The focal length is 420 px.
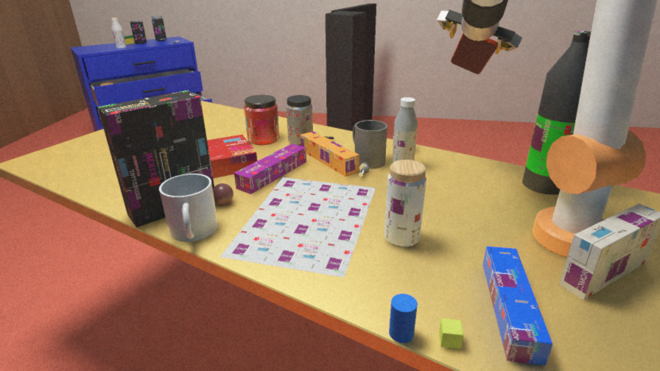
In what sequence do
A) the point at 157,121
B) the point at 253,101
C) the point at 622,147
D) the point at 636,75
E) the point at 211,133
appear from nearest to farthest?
the point at 636,75 < the point at 622,147 < the point at 157,121 < the point at 253,101 < the point at 211,133

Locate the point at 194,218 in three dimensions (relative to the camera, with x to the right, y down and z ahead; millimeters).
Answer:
(-231, 57, 722)

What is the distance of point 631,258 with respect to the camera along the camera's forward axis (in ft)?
2.076

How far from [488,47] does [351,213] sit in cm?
43.6

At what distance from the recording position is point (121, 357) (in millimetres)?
1306

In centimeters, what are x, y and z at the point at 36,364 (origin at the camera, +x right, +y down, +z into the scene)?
(-88.8, 54.3, 128.5)

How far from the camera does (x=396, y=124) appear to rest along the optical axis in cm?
93.4

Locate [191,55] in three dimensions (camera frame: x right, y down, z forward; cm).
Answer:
(-79.7, -75.1, 245.3)

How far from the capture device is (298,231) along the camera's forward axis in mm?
763

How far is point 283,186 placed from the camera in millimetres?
915

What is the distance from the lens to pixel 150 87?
2.300 m

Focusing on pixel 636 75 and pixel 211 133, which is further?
pixel 211 133

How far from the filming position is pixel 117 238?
1.870 metres

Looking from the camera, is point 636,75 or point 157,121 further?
point 157,121

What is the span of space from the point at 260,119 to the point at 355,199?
371mm

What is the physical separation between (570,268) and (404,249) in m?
0.244

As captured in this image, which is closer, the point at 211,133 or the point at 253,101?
the point at 253,101

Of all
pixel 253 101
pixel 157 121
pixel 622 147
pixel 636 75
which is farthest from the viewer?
pixel 253 101

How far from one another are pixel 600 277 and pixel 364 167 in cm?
49.9

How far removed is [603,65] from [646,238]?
26.5 cm

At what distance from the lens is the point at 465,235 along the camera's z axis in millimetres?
746

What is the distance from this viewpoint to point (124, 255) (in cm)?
175.7

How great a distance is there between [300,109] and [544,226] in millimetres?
618
